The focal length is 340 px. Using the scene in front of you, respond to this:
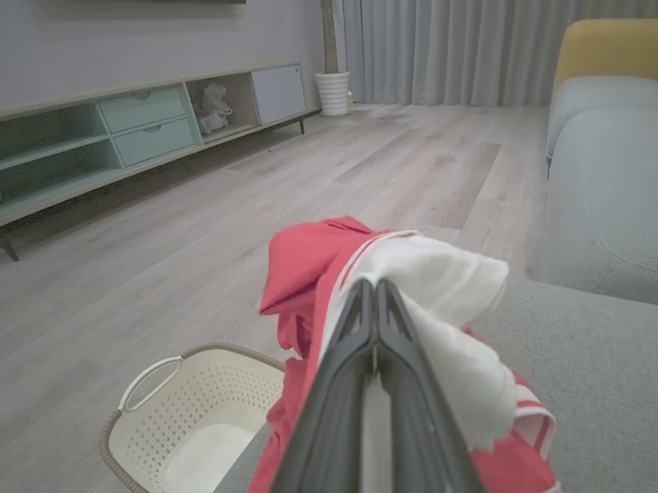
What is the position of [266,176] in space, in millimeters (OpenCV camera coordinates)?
(-338, -389, 1937)

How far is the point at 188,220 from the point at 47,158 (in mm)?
784

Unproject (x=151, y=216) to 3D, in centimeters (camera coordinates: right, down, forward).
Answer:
(-78.8, -13.2, 160.5)

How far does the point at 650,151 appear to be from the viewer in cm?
64.8

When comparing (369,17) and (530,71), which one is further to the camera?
(369,17)

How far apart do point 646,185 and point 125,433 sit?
3.182 ft

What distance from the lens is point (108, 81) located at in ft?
6.217

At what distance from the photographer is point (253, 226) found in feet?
4.593

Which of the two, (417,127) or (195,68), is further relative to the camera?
(417,127)

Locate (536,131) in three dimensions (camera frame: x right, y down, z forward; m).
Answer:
(1.485, -0.833, 2.256)

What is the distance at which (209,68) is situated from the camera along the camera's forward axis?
7.746 ft

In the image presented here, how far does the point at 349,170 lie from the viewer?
1.862 metres

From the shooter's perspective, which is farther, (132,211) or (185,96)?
(185,96)

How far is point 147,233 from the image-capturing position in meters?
1.468

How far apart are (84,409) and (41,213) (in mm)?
1495

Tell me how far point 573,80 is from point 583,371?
7.724ft

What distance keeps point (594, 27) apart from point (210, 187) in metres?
2.545

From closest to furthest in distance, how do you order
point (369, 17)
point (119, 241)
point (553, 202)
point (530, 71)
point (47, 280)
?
1. point (553, 202)
2. point (47, 280)
3. point (119, 241)
4. point (530, 71)
5. point (369, 17)

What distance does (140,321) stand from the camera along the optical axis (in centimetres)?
97.4

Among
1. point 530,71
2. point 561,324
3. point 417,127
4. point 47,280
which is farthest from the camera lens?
point 530,71

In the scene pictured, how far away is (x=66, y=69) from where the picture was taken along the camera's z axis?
1728 mm

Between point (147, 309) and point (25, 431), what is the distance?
0.378 meters

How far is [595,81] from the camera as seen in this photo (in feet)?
5.716
